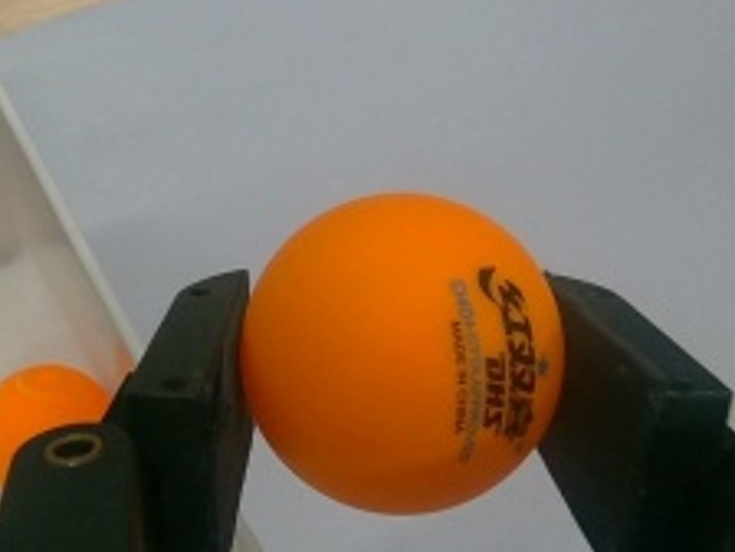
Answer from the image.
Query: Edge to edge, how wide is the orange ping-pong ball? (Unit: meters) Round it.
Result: 0.04 meters
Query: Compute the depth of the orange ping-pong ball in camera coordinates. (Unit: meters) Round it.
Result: 0.08 meters
